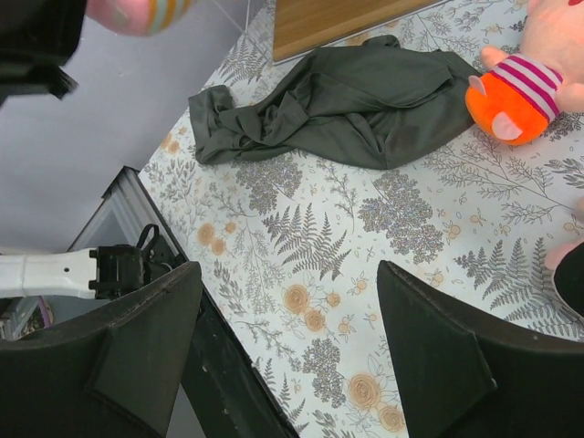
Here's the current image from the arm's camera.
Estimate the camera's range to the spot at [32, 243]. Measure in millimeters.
782 mm

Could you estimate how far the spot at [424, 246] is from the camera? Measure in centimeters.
43.5 cm

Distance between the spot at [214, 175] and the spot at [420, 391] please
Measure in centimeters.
59.2 cm

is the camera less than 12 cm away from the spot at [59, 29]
Nope

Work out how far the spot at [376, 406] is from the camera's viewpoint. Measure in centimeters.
42.1 cm

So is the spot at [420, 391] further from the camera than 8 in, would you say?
Nope

